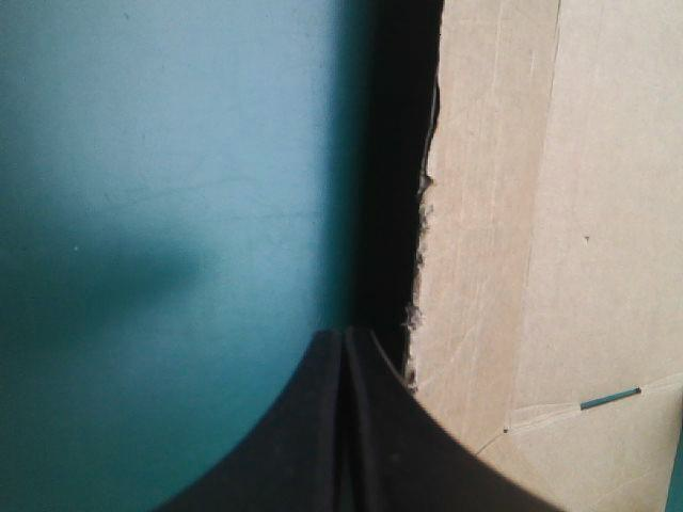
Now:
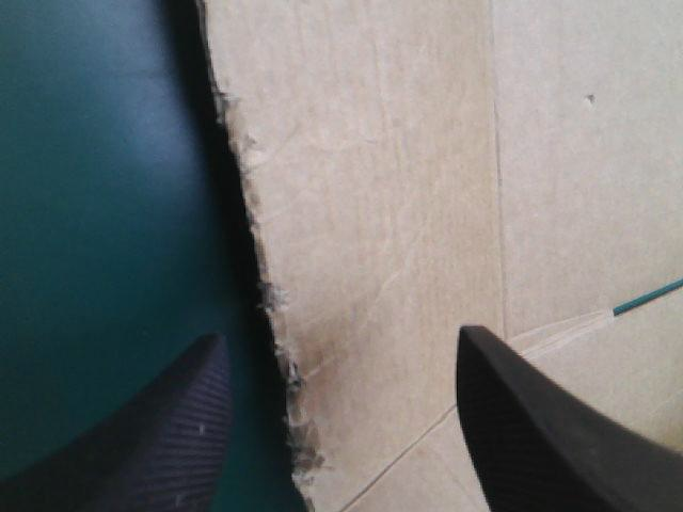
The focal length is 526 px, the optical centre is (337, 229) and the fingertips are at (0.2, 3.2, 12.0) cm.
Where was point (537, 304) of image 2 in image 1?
[534, 386]
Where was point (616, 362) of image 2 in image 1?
[578, 449]
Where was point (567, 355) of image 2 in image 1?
[547, 434]
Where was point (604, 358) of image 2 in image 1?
[570, 444]
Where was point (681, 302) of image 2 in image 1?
[624, 410]
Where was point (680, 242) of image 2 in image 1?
[626, 361]
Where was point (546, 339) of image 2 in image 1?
[536, 417]
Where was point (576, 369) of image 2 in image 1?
[552, 448]
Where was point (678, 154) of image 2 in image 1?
[633, 292]
